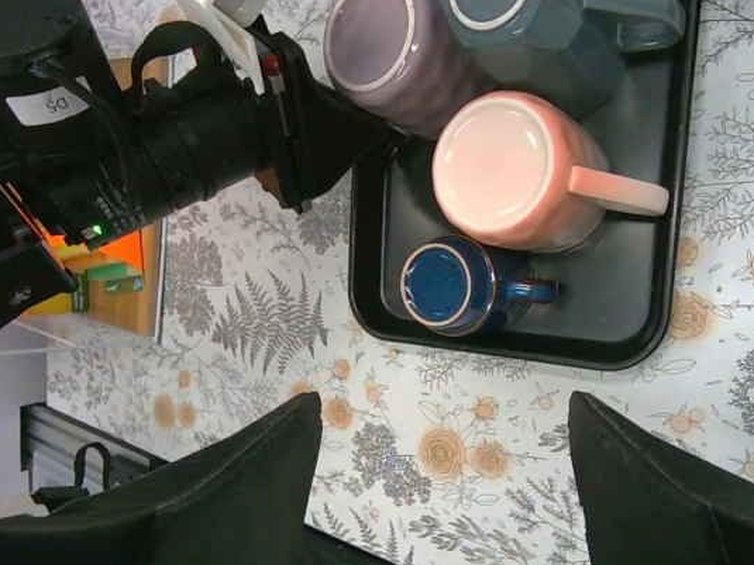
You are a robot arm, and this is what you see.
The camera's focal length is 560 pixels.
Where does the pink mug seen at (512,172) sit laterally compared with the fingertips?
3.4cm to the right.
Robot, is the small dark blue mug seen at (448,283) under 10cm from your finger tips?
No.
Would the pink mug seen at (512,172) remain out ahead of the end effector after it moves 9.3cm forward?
Yes.
